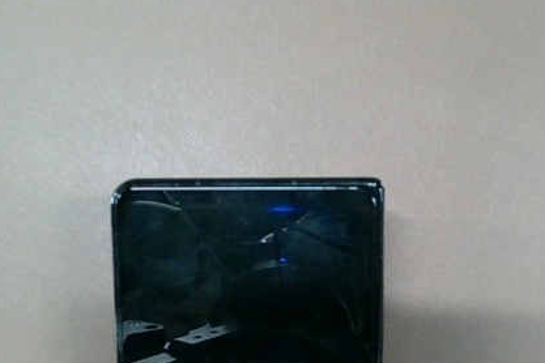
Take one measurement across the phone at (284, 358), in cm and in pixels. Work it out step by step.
Physical size ~ 6.7 cm
Opposite edges: (118, 358), (380, 358)
Size in the image = 380 - 118 = 262 px
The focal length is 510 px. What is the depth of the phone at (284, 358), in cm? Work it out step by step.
Depth = focal length * physical size / size in the image = 510 * 6.7 / 262 = 13.0 cm
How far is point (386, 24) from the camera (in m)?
0.170
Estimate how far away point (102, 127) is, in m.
0.167
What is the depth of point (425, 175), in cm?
16.9
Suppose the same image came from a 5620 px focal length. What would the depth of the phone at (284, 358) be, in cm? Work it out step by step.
Depth = focal length * physical size / size in the image = 5620 * 6.7 / 262 = 143.7 cm
